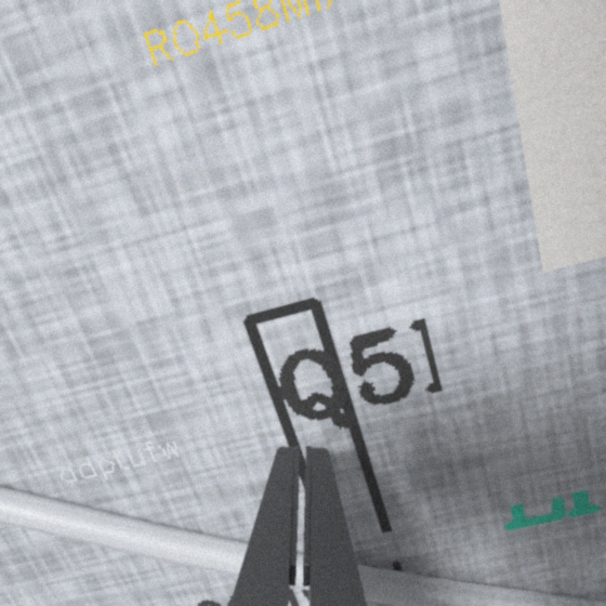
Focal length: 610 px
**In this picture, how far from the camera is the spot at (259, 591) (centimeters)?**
It's about 8.4 cm away.

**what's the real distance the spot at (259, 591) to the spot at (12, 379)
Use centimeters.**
7.0 cm

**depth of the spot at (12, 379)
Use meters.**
I'd say 0.123 m.

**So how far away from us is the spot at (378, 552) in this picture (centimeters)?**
The depth is 13.8 cm.

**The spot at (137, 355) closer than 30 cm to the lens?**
yes

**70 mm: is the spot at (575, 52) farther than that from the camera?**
yes

